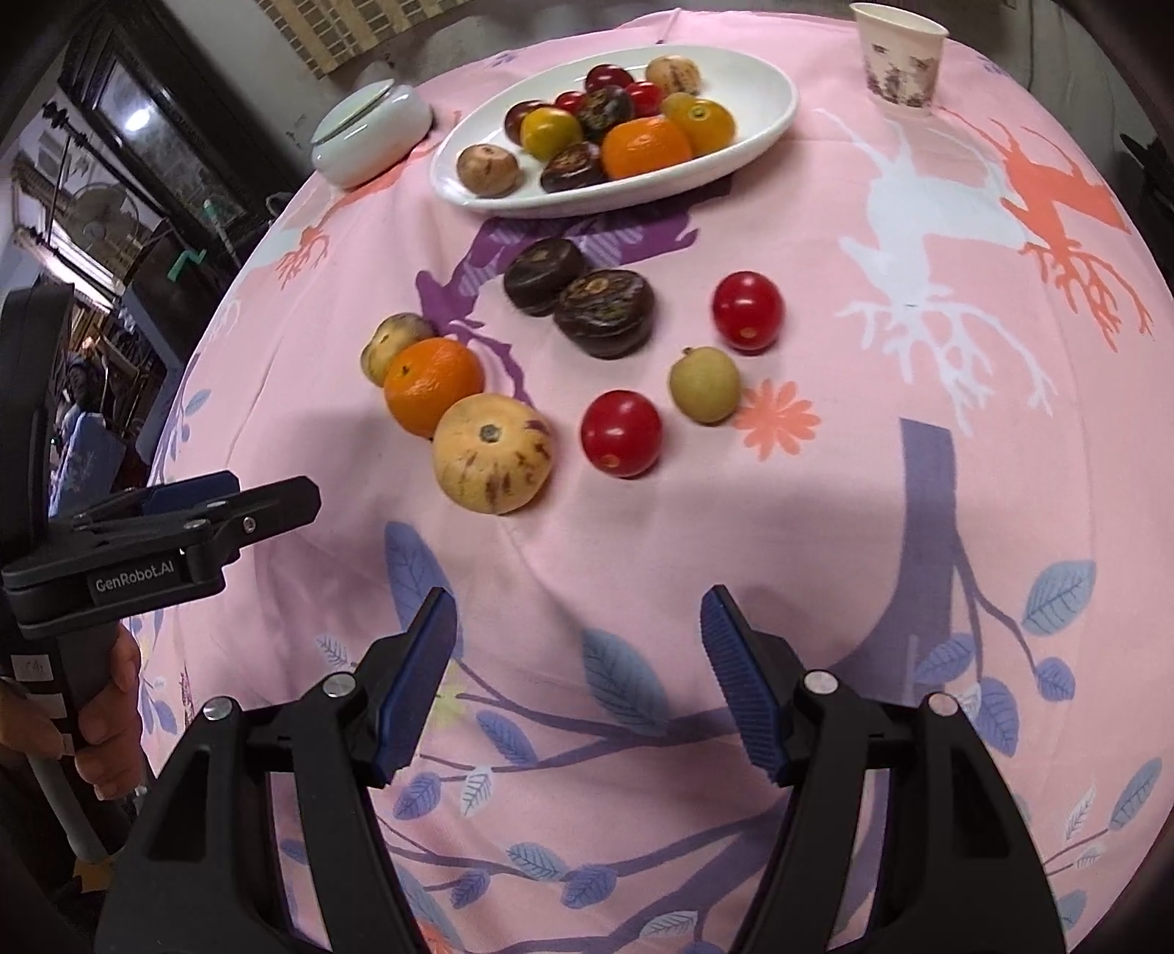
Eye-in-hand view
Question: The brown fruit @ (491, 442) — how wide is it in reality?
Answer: 45 mm

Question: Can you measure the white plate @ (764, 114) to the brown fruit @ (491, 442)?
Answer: 270 mm

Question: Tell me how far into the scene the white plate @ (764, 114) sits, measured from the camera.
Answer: 200 mm

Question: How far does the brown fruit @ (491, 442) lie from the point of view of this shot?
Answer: 156 mm

